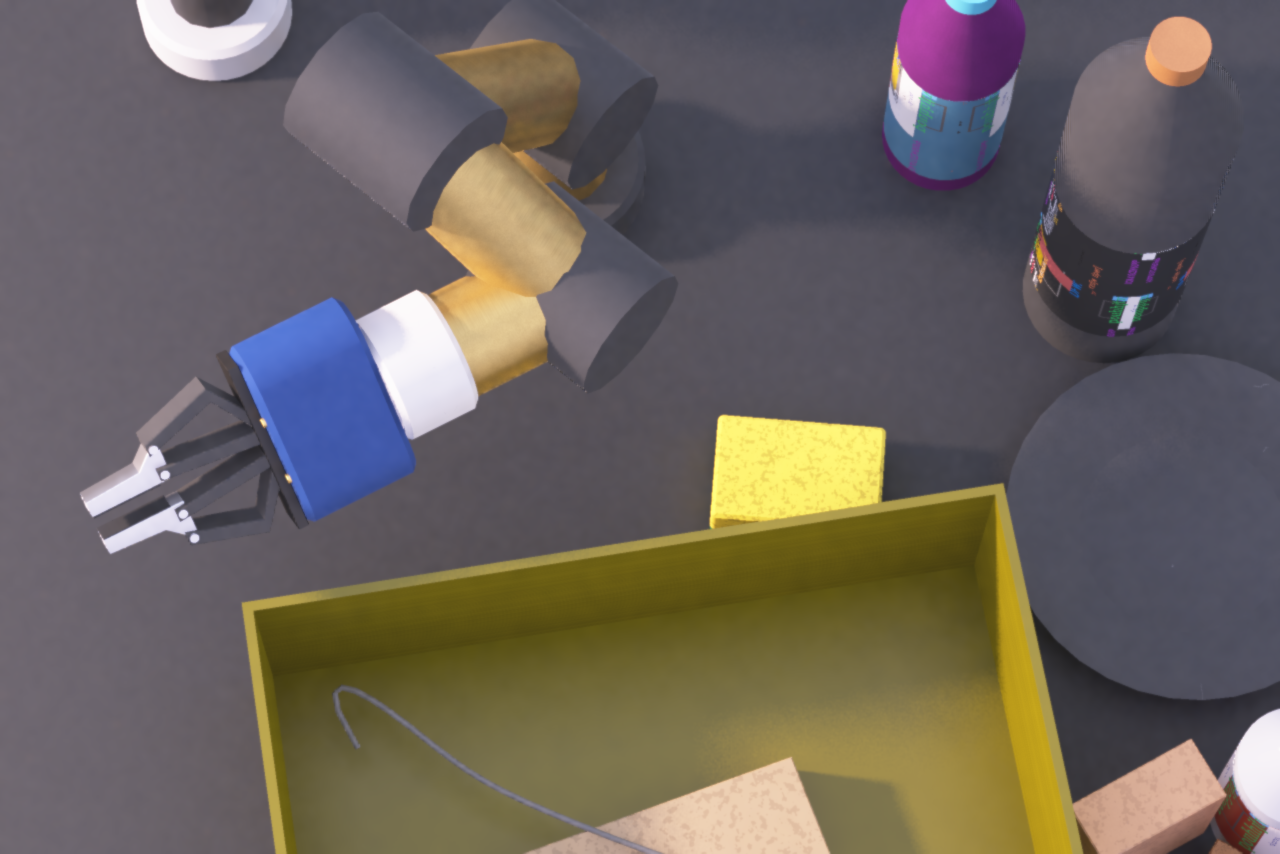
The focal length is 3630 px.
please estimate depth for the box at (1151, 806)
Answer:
Around 1.87 m
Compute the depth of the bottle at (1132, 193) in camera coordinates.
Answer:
Around 1.83 m
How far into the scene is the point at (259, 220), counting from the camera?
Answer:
Around 2.07 m
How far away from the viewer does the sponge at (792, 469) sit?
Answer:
Around 1.99 m
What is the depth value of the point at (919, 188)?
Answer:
Around 2.08 m
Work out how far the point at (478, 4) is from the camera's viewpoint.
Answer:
Around 2.12 m
